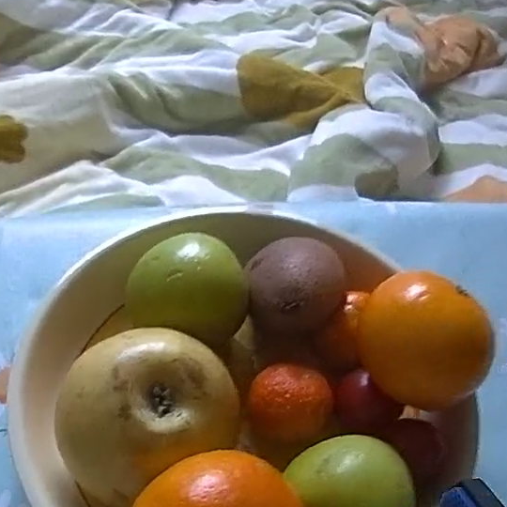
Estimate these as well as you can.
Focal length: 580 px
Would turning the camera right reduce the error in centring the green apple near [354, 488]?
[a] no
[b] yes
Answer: [b] yes
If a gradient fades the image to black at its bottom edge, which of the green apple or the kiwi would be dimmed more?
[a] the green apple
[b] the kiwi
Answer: [a] the green apple
